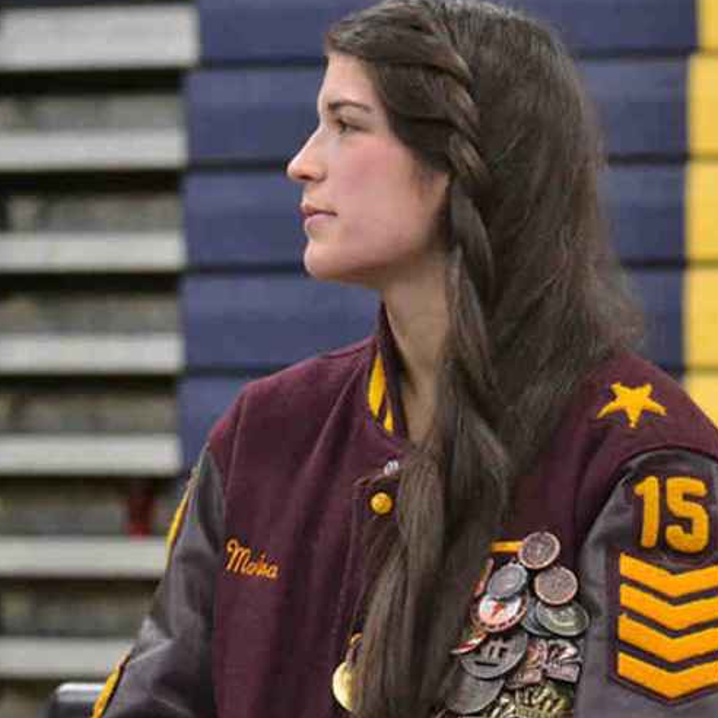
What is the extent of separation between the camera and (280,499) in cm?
363

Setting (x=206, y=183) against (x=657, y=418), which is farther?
(x=206, y=183)

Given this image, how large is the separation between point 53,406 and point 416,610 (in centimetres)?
736

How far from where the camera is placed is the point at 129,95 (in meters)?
10.6

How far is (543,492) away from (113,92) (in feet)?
24.1

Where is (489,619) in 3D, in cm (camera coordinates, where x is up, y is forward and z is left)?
(-20, 330, -10)

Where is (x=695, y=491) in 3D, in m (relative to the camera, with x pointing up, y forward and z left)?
(-0.10, 3.27, -0.25)

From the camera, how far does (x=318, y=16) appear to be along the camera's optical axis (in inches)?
390

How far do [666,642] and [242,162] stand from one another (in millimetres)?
6904

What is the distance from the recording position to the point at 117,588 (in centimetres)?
1038

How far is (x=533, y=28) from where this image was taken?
3464 mm

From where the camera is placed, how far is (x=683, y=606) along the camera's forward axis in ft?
10.6

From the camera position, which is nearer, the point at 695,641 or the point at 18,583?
the point at 695,641

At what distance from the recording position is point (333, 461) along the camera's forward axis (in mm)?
3627

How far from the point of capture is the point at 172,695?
3632mm

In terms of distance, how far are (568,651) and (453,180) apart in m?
0.40

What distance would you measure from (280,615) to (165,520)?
6930mm

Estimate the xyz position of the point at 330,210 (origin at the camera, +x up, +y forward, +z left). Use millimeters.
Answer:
(118, 3497, 23)

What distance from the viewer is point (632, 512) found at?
3261 millimetres

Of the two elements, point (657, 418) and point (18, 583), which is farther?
point (18, 583)

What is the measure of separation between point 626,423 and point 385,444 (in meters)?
0.28
